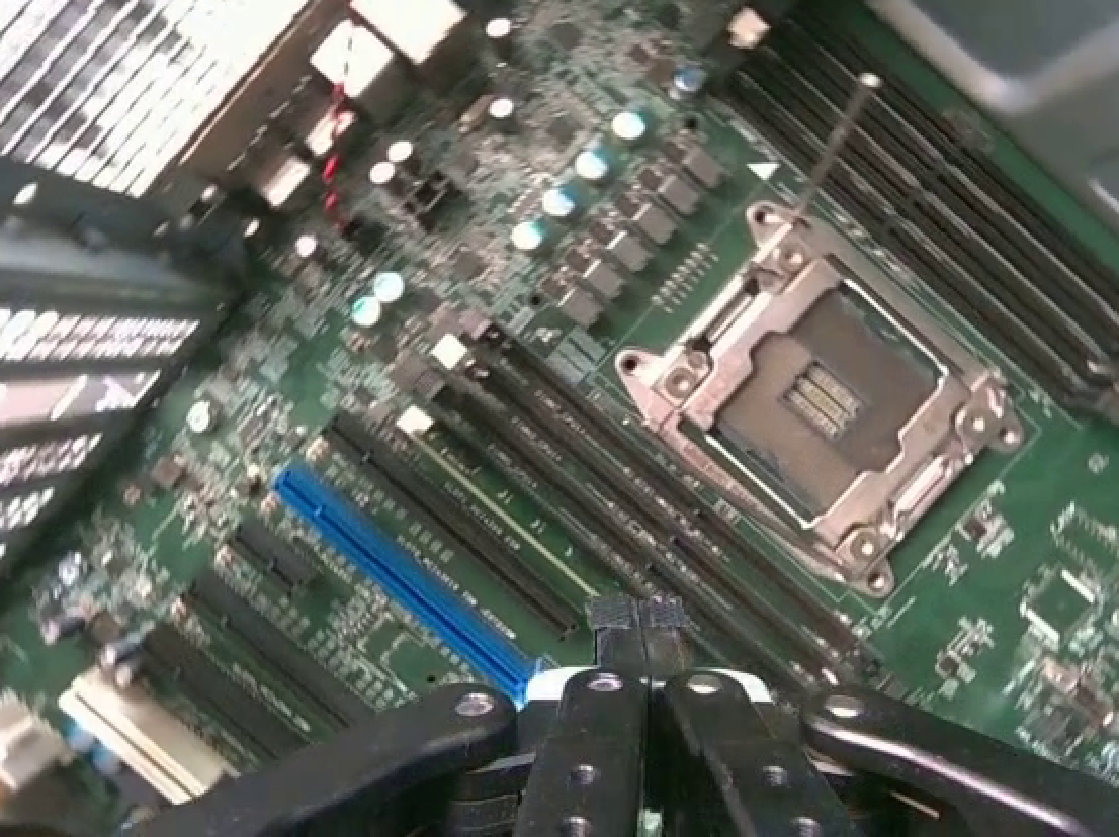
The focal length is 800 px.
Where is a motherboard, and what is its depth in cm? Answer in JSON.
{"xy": [551, 271], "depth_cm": 22.8}
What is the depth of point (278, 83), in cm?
20.0
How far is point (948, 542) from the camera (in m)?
0.230
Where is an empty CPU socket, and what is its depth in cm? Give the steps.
Pixel: (826, 403)
Endpoints: (711, 302), (934, 502)
Size in pixels = √((934 - 711)² + (502 - 302)²) = 300 px
True size ≈ 8.5 cm
Distance from the camera = focal length × true size / size in pixels = 800 × 8.5 / 300 = 22.7 cm
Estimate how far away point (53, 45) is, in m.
0.138
